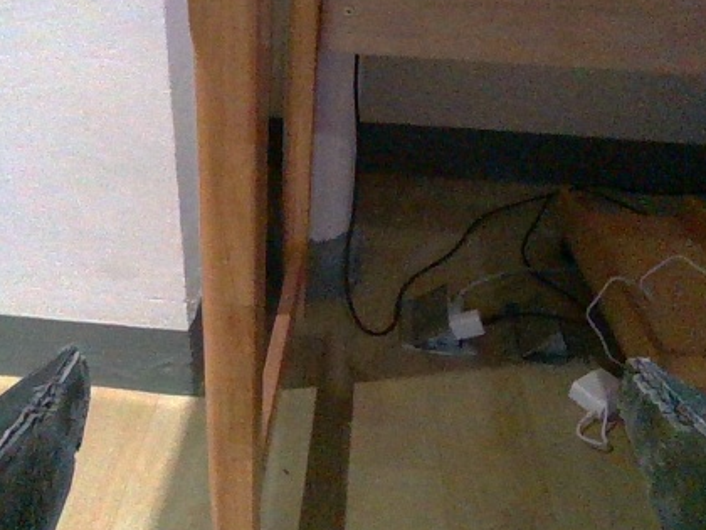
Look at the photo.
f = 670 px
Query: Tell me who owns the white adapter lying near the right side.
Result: Can't tell from the photo.
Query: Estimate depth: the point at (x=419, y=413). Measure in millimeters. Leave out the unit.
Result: 917
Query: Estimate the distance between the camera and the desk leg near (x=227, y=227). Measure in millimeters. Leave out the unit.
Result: 399
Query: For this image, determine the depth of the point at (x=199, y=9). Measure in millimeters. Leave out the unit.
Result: 322
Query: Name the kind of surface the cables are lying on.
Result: A light, wood-look floor
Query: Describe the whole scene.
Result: A view beneath a piece of wooden furniture shows its upright supports in front of a white wall with a dark baseboard. Black and white cables trail across the floor, with white plugs or adapters among them, and an orange-brown object sits at the right. Two dark, rough-looking gripper fingers poke in from the lower corners.
